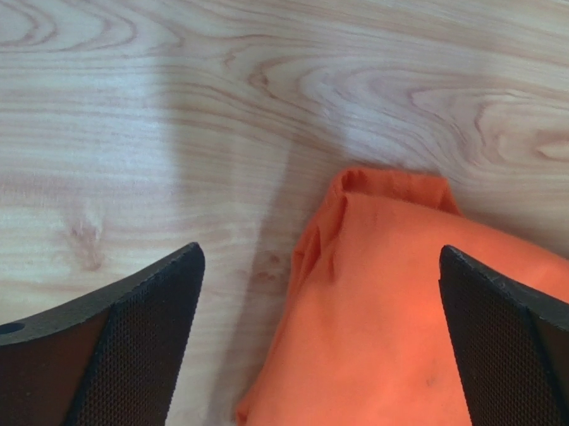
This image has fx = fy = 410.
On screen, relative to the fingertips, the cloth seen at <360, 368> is lower.
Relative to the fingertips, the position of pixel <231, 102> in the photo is higher.
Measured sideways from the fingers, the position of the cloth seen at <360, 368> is 20 millimeters right.
